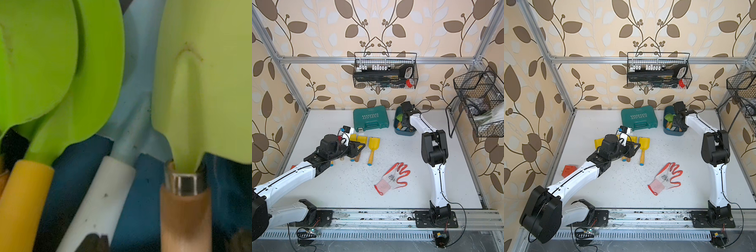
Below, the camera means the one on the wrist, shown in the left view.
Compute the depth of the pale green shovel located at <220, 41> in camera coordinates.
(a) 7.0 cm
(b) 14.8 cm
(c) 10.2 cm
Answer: (c) 10.2 cm
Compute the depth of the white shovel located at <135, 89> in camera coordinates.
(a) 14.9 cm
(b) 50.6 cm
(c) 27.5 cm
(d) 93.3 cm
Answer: (a) 14.9 cm
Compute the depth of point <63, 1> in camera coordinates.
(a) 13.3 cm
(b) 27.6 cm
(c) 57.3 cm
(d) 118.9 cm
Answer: (a) 13.3 cm
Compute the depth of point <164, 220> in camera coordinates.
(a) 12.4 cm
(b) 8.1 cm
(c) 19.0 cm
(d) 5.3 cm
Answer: (a) 12.4 cm
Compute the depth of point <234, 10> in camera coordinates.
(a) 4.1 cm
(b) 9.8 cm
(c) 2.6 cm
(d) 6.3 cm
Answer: (b) 9.8 cm
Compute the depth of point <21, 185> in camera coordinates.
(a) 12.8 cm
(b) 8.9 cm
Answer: (a) 12.8 cm
